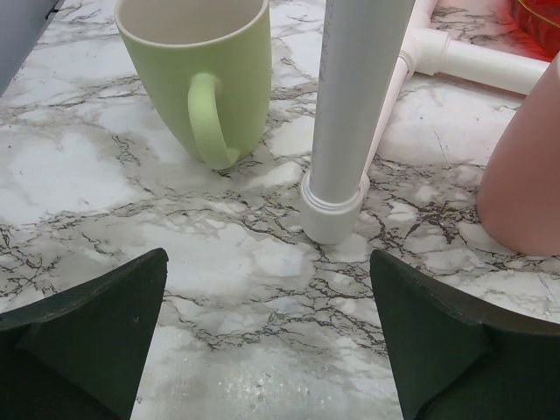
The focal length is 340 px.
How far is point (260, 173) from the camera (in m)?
0.248
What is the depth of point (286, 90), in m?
0.294
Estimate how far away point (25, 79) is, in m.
0.311
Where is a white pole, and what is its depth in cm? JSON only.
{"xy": [350, 114], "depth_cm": 12.4}
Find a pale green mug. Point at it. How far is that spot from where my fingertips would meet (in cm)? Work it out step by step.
Where the fingertips would meet: at (267, 257), depth ≈ 14.9 cm
Pale green mug: at (197, 70), depth ≈ 16.9 cm
Ahead = object depth - fingertip depth = 16.9 - 14.9 = 2.0 cm
Right of the fingertips ≈ -3.6 cm
Down from the fingertips ≈ -9.0 cm
Distance = √(ahead² + right² + down²) = √(2.0² + (-3.6)² + (-9.0)²) = 9.9 cm
